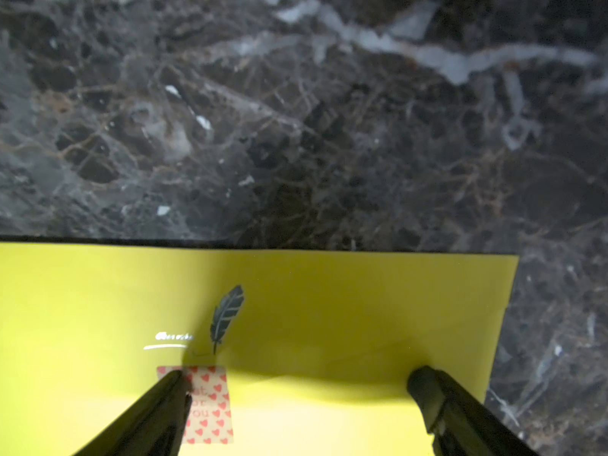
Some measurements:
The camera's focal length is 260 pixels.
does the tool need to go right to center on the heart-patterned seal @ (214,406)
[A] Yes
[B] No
[B]
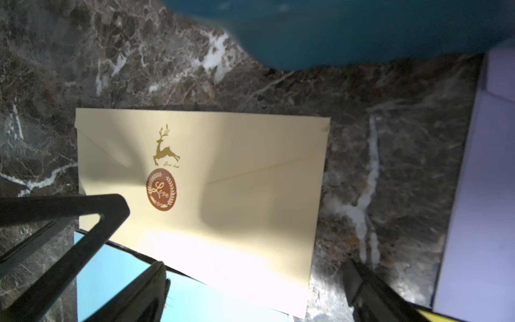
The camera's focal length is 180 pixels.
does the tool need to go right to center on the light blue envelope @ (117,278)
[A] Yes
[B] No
[B]
